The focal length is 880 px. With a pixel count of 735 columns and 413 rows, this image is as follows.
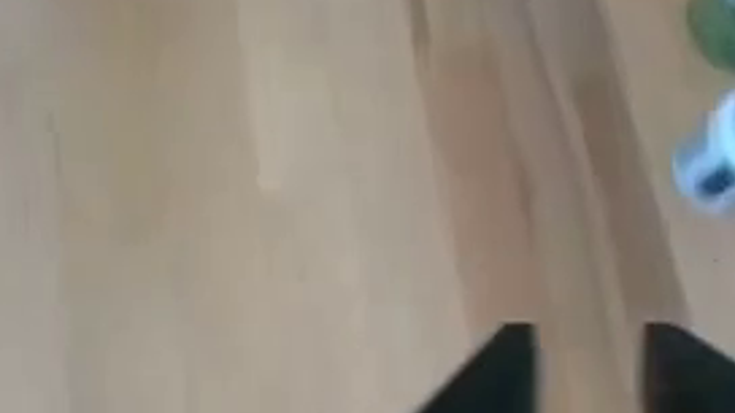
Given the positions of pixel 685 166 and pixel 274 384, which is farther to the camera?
pixel 274 384

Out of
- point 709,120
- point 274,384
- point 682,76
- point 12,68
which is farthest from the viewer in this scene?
point 12,68

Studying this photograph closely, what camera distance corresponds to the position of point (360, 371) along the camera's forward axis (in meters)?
0.432

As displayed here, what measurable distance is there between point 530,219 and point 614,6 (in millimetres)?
151

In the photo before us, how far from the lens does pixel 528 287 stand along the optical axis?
0.464 metres

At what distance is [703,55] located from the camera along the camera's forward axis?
0.360m

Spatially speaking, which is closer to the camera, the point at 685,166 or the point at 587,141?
the point at 685,166

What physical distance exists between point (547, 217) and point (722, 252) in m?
0.162

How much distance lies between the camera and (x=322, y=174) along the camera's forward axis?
0.468m

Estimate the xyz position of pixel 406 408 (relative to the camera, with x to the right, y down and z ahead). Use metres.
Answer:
(0.021, 0.100, 0.429)

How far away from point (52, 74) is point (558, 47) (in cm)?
28.2

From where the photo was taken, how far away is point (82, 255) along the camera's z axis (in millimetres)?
430

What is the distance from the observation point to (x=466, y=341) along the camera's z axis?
1.466 ft

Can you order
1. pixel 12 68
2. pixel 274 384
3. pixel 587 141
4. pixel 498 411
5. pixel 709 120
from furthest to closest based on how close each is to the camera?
pixel 587 141 > pixel 12 68 > pixel 274 384 > pixel 709 120 > pixel 498 411

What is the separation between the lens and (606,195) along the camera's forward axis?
1.621 feet

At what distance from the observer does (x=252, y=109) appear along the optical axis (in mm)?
474

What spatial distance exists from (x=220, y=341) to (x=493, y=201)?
0.535 ft

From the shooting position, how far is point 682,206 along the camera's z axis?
0.330 meters

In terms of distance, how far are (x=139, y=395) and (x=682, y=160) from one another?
0.261m

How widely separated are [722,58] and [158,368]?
288 mm

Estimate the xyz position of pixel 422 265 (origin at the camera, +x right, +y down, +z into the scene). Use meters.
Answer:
(0.031, 0.031, 0.458)

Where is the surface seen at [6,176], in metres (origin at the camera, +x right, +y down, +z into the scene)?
(-0.167, -0.014, 0.438)
